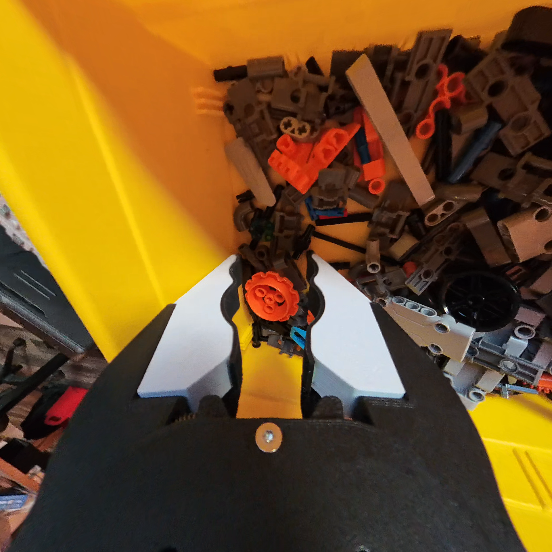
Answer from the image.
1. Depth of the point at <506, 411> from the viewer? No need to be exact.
Roughly 15 centimeters from the viewpoint.
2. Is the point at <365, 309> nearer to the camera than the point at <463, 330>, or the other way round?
Looks like the point at <365, 309>.
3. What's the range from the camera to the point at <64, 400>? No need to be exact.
About 205 centimeters from the camera.
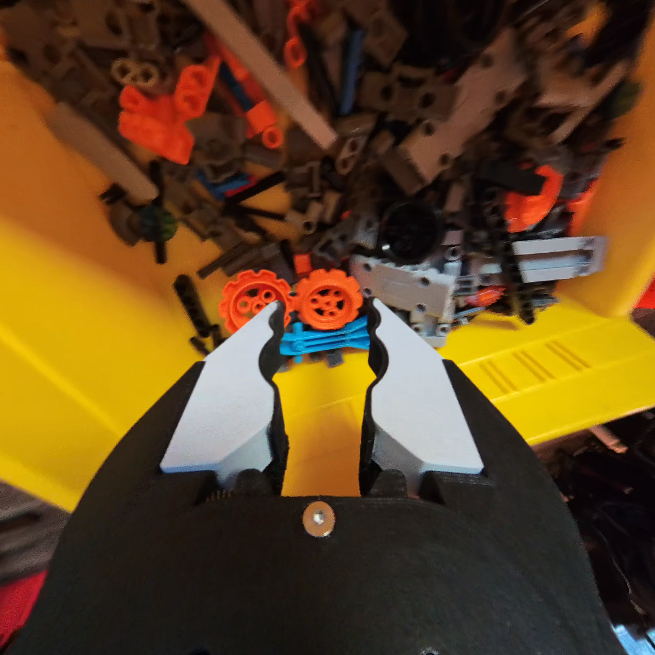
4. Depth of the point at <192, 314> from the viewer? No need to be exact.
Roughly 16 centimeters from the viewpoint.
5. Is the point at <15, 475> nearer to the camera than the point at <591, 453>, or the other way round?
Looks like the point at <15, 475>.
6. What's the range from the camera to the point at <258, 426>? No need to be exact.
About 7 centimeters from the camera.
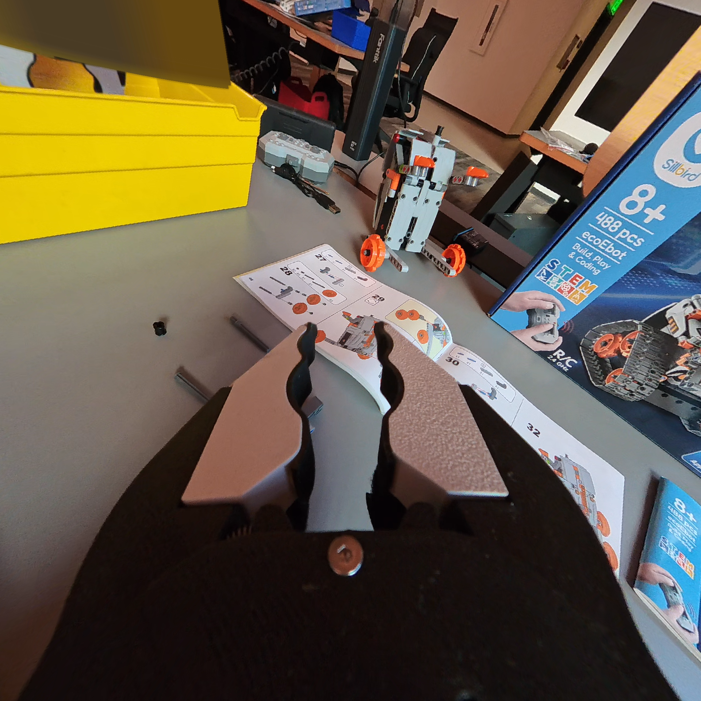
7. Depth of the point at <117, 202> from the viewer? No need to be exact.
Roughly 25 centimeters from the viewpoint.
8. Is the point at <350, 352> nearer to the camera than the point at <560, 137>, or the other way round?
Looks like the point at <350, 352>.
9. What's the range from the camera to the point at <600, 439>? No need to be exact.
About 28 centimeters from the camera.
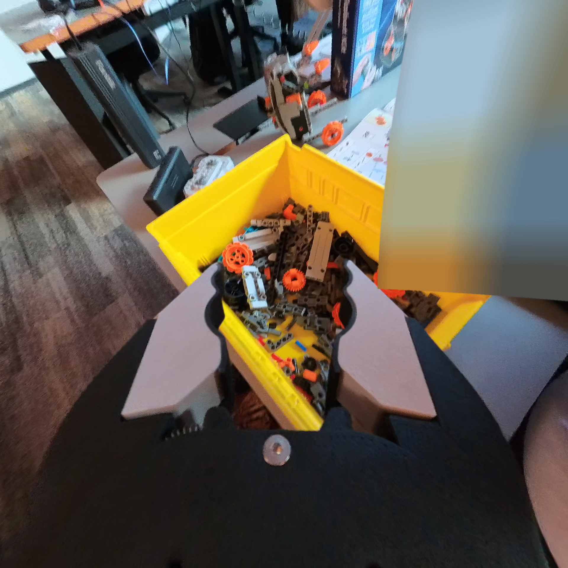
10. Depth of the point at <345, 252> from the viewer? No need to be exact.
Roughly 31 centimeters from the viewpoint.
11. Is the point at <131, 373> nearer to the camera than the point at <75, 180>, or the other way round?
Looks like the point at <131, 373>.
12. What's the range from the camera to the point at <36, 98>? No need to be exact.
About 267 centimeters from the camera.
